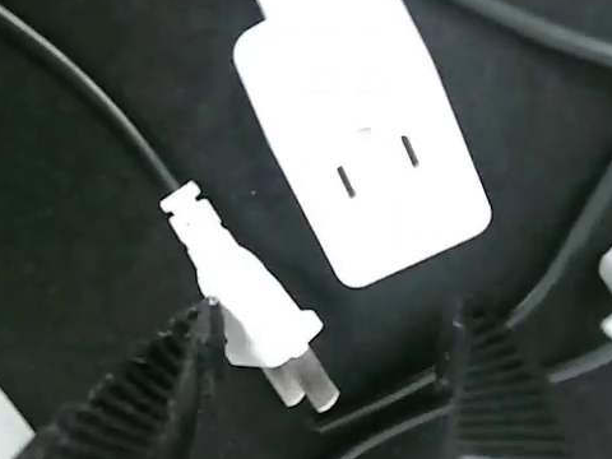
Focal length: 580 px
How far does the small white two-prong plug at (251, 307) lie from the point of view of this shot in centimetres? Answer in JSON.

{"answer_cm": 12.6}

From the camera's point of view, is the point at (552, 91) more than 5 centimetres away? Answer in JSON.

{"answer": true}

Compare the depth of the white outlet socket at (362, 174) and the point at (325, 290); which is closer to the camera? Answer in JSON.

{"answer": "white outlet socket at (362, 174)"}

